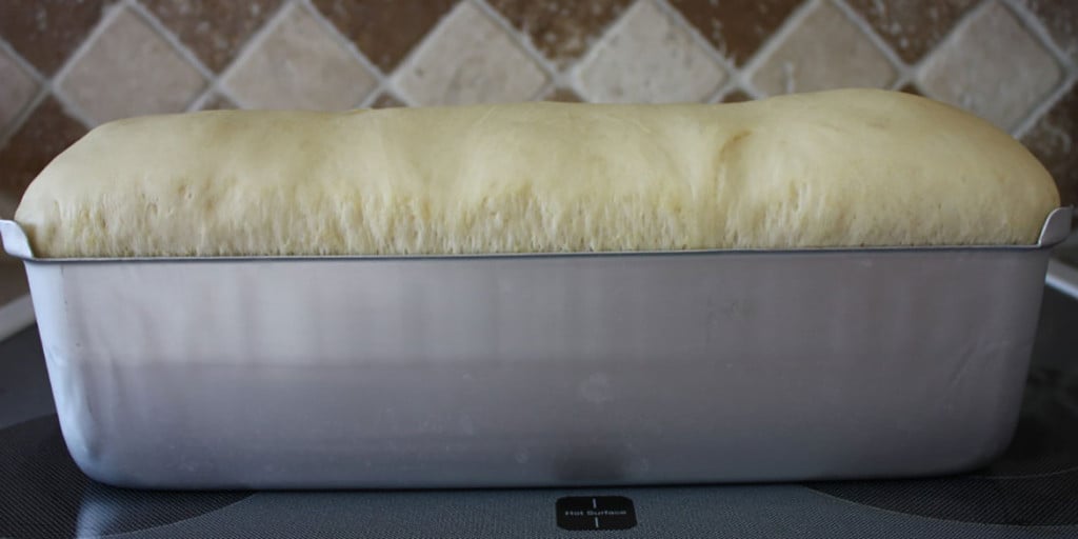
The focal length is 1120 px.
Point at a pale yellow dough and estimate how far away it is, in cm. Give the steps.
Location: (544, 180)
Edges: (32, 187), (1042, 173)
Apparent span = √((1042 - 32)² + (187 - 173)²) = 1010 px
True span ≈ 32.6 cm
Distance from the camera = focal length × true span / apparent span = 1120 × 32.6 / 1010 = 36.2 cm
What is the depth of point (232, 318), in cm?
36.3
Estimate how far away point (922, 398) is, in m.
0.377
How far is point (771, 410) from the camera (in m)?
0.376
